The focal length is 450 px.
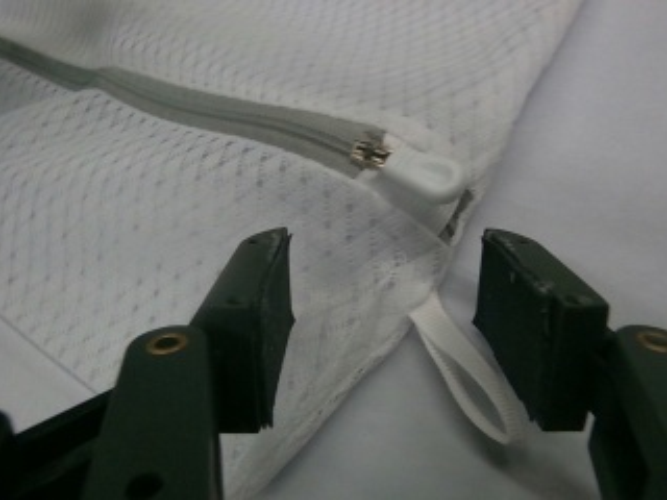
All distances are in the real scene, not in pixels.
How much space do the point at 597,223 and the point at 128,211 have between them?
0.440 feet

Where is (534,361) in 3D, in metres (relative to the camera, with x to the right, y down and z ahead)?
(0.033, 0.019, 0.073)

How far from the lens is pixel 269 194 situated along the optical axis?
0.396 feet

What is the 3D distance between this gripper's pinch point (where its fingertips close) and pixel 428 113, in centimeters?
5.2

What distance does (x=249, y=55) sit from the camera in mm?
177

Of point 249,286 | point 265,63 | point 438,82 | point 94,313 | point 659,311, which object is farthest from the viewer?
point 265,63

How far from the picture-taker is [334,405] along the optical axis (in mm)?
94

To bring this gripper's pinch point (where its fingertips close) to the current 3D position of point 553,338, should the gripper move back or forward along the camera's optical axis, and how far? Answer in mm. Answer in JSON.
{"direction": "back", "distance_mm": 42}

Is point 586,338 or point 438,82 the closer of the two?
point 586,338

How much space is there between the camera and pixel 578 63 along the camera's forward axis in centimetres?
14.8

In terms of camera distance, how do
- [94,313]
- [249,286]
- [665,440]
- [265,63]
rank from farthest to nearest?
[265,63]
[94,313]
[249,286]
[665,440]

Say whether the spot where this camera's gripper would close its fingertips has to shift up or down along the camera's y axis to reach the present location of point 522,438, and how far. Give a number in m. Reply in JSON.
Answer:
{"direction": "down", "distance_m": 0.032}

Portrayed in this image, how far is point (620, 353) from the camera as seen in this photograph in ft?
0.208

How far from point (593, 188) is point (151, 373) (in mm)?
118

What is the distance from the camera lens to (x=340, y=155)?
0.374 ft

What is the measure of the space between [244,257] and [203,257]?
3.8 cm

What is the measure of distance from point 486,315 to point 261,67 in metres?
0.129

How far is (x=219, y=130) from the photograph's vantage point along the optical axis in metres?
0.147

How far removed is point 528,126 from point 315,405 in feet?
0.342

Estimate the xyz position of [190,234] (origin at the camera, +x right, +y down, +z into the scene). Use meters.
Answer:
(-0.039, -0.004, 0.127)

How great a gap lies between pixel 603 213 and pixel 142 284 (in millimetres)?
124

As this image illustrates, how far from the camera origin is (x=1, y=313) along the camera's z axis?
0.134 meters

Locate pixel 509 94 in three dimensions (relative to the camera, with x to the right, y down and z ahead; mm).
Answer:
(53, -46, 132)

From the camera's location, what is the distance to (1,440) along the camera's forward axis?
5.6cm

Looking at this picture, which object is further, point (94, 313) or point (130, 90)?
point (130, 90)

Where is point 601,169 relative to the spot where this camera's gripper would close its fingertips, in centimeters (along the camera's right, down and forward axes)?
(6.1, -3.1, 1.2)

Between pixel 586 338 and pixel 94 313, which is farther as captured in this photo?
pixel 94 313
